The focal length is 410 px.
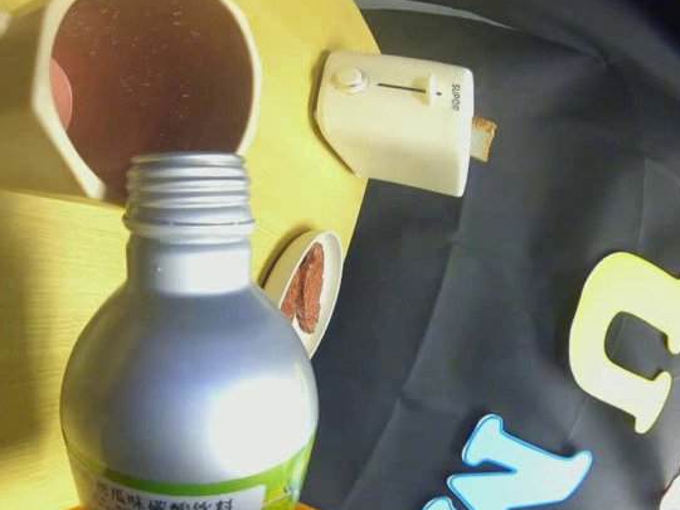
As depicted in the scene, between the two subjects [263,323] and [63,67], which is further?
[63,67]

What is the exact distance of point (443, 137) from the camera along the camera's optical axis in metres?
0.422

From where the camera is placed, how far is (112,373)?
0.068 metres

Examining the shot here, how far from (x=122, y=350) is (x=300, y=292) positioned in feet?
1.373

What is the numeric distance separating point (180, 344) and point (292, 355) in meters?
0.027

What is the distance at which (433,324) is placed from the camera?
0.703 meters

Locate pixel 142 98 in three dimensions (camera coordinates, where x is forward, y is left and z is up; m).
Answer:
(0.149, 0.073, 0.080)

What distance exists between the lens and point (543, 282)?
0.685 m

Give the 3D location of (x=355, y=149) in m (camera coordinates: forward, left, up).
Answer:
(0.486, -0.027, 0.145)

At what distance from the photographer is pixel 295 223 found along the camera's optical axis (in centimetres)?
46.0

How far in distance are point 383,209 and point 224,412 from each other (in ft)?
2.339

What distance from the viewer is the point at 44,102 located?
6.8cm

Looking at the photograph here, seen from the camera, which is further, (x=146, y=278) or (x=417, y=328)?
(x=417, y=328)

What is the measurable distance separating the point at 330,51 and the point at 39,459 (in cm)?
56.9

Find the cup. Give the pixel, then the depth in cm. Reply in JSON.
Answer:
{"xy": [78, 83], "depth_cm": 15.5}

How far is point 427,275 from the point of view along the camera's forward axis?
725mm

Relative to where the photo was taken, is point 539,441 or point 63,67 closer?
point 63,67

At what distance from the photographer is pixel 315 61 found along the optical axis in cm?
44.1
